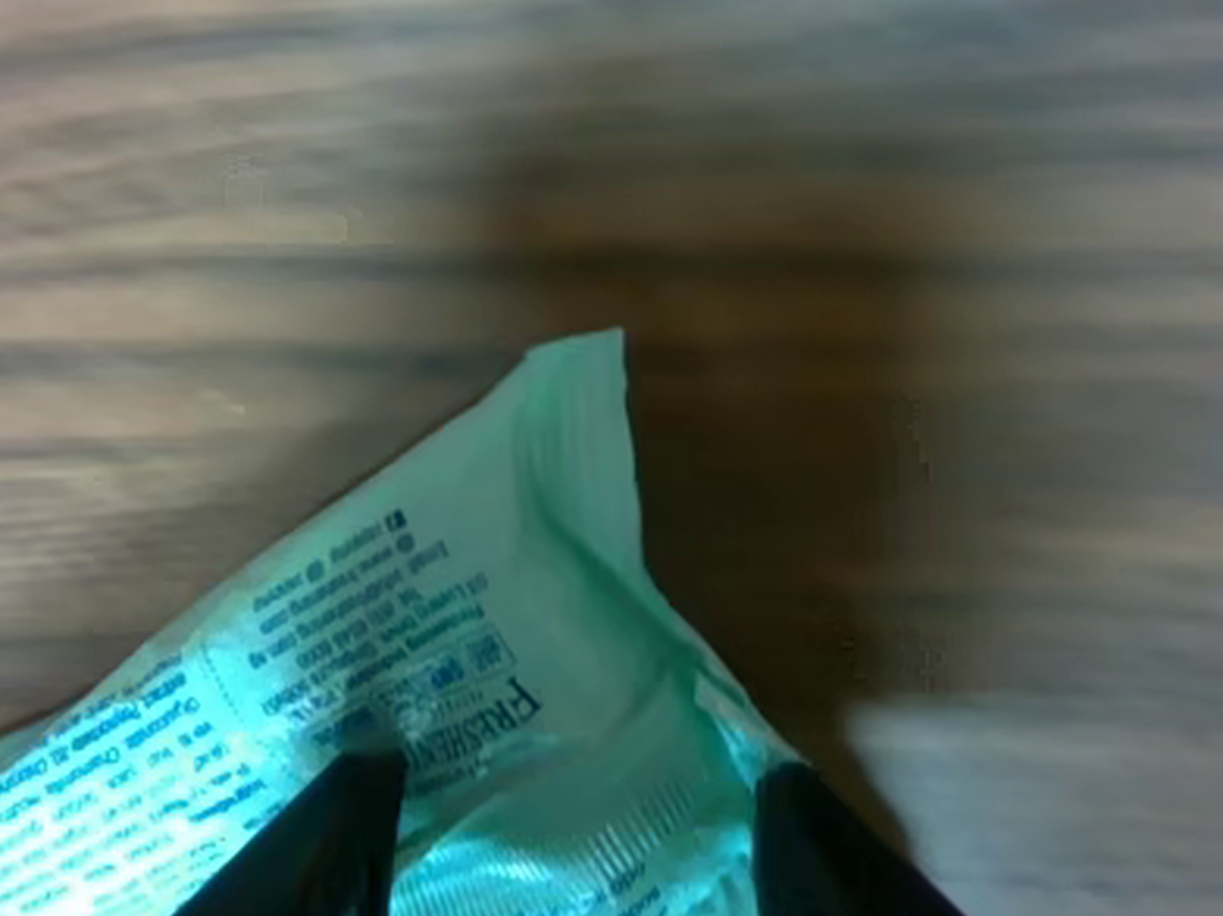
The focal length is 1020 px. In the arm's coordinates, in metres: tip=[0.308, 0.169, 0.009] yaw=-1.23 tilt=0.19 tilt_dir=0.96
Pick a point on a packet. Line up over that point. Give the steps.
Packet: at (451, 629)
Where the gripper would land: (590, 775)
Error right in the picture ~ -0.014 m
Error up in the picture ~ 0.014 m
Picture right, in the arm's axes = (cos(yaw), sin(yaw)) = (cos(-1.23), sin(-1.23)) = (0.334, -0.942)
Picture up, in the arm's axes = (-sin(yaw), cos(yaw)) = (0.942, 0.334)
Move = error right * picture right + error up * picture up = -0.014 * (0.334, -0.942) + 0.014 * (0.942, 0.334) = (0.009, 0.018) m
Target = tip + move = (0.308, 0.169) + (0.009, 0.018) = (0.317, 0.187) m
Distance to move = sqrt(0.009**2 + 0.018**2) = 0.02012 m
Lined up to begin with (within 0.02 m)? 0.02012 >= 0.02, so no
